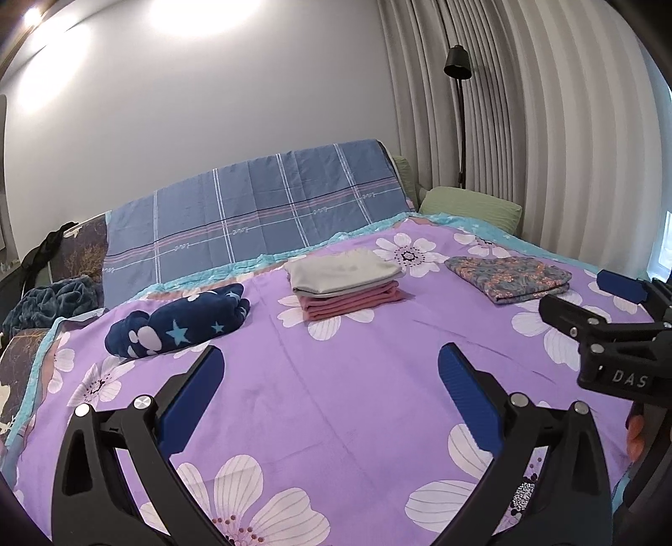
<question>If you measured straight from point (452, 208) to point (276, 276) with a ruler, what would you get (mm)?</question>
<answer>Around 855 millimetres</answer>
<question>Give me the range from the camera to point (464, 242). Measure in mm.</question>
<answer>Around 773 millimetres</answer>
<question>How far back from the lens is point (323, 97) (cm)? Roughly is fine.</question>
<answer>Around 123 centimetres</answer>
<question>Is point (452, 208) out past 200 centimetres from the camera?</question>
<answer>No</answer>
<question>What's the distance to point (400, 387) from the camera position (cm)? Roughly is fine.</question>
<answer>Around 30 centimetres</answer>
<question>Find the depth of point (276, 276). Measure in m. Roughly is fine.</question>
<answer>Around 0.76 metres</answer>
